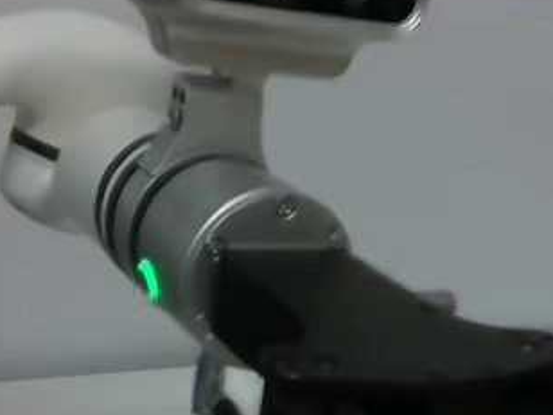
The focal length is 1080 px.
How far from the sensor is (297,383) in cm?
26.4

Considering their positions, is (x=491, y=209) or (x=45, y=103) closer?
(x=45, y=103)

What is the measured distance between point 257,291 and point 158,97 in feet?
0.436

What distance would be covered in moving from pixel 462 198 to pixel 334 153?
0.098 meters

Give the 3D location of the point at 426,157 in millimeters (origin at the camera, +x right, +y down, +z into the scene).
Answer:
(104, -35, 753)

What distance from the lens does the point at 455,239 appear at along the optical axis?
0.775m

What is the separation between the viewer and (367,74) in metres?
0.730

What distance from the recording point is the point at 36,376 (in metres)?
0.778

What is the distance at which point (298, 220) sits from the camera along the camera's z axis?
13.77 inches

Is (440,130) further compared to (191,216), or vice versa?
(440,130)

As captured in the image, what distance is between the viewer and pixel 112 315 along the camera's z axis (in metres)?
0.771

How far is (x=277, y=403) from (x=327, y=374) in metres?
0.015

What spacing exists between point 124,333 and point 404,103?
25.5 cm

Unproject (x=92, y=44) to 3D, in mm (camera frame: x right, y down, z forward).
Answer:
(-69, -61, 424)

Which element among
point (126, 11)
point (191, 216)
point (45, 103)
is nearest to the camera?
point (191, 216)

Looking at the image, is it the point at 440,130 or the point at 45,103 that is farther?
the point at 440,130

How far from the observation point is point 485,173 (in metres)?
0.760

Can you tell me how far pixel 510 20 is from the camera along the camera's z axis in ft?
2.385

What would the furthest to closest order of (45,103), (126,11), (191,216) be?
(126,11) → (45,103) → (191,216)

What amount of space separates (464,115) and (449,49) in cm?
4.7

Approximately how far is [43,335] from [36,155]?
0.366 metres

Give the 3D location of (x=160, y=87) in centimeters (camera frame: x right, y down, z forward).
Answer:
(-4.4, -4.5, 42.3)

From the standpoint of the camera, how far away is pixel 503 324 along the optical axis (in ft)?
2.636
